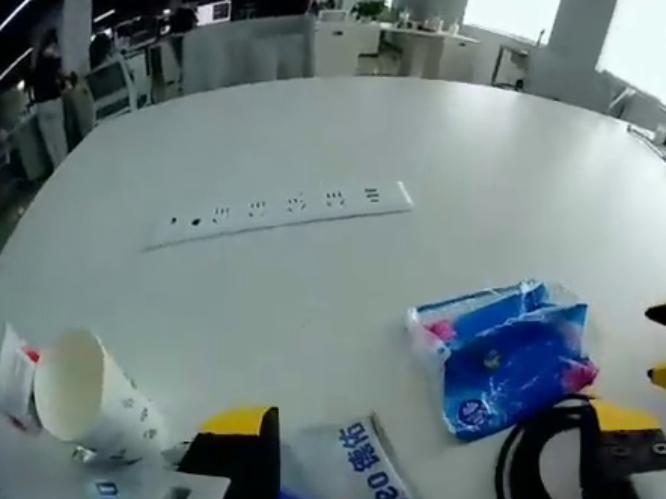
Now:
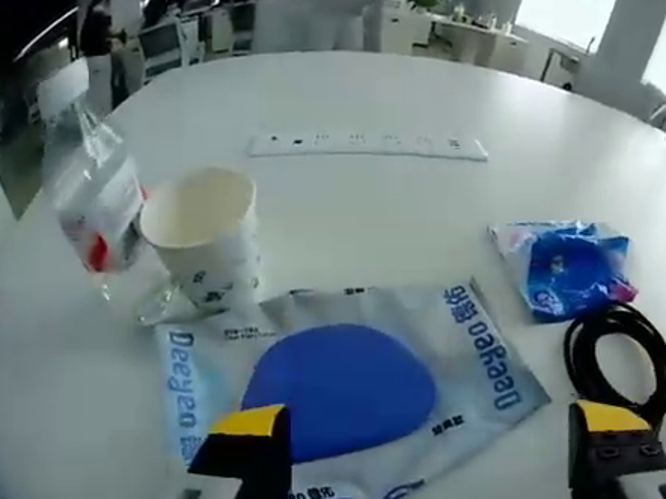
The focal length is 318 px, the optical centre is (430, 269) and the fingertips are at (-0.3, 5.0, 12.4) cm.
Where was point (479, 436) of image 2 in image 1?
out of view
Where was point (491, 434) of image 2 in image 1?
out of view
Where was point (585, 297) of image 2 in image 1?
[529, 391]
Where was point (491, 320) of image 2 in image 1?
[394, 467]
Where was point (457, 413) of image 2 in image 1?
out of view
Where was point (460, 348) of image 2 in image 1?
out of view
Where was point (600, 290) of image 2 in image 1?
[549, 377]
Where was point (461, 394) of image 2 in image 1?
out of view
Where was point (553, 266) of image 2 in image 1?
[486, 362]
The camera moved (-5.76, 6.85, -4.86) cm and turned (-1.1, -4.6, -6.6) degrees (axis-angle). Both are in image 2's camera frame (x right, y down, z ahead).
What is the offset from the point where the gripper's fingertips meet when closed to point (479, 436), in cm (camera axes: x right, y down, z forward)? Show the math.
Match in image 1: out of view, so can't triangulate
Depth ≈ 15.5 cm
Right of the camera ≈ 2.7 cm
Down from the camera ≈ 9.1 cm
From the fingertips = (right, down, depth) − fingertips = (2.7, 9.1, 15.5) − (-0.3, 5.0, 12.4) = (3.0, 4.1, 3.1) cm
Between the fingers? no
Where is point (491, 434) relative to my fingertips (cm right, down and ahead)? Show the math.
Match in image 1: out of view, so can't triangulate
Depth ≈ 15.5 cm
Right of the camera ≈ 3.4 cm
Down from the camera ≈ 9.1 cm
From the fingertips = (right, down, depth) − fingertips = (3.4, 9.1, 15.5) − (-0.3, 5.0, 12.4) = (3.7, 4.1, 3.1) cm
Between the fingers? no
